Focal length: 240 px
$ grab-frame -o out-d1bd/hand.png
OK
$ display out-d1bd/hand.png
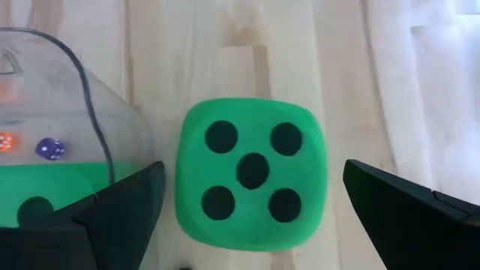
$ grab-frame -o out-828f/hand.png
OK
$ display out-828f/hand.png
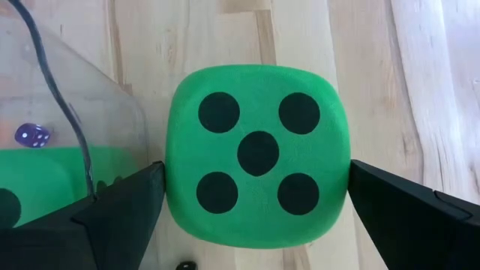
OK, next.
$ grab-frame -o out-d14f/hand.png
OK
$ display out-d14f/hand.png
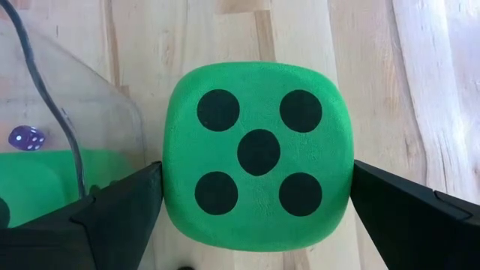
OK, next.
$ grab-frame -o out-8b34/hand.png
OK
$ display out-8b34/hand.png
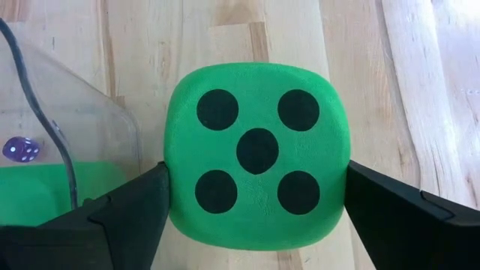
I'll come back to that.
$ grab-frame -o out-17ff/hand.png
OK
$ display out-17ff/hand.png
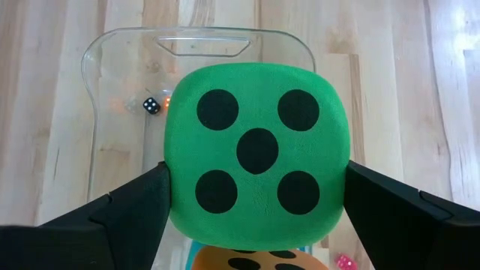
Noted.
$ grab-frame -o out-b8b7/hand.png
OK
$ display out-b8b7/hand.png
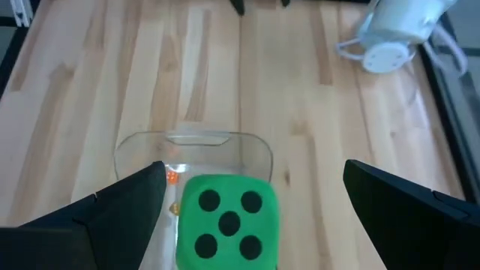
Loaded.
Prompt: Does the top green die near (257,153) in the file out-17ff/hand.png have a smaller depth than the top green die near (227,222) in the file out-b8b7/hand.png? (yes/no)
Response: yes

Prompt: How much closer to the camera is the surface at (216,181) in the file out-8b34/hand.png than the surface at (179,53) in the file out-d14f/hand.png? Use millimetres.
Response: 83 millimeters

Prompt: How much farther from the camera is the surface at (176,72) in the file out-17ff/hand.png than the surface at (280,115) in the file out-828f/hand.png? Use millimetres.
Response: 183 millimeters

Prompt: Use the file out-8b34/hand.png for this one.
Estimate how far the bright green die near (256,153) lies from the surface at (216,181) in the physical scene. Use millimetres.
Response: approx. 19 millimeters

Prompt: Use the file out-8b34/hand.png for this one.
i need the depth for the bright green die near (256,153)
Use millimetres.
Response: approx. 97 millimeters

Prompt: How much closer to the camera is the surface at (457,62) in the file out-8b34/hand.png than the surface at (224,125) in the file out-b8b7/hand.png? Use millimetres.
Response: 205 millimeters

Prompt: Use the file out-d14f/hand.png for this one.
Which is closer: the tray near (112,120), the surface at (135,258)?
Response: the surface at (135,258)

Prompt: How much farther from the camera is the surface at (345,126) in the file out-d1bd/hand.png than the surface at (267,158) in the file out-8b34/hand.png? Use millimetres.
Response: 110 millimeters

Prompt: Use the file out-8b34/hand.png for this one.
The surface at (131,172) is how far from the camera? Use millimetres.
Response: approx. 173 millimeters

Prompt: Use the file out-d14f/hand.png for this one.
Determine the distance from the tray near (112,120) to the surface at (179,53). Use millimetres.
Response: approx. 68 millimeters

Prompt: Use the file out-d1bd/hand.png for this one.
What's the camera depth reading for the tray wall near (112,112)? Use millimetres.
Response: approx. 202 millimeters

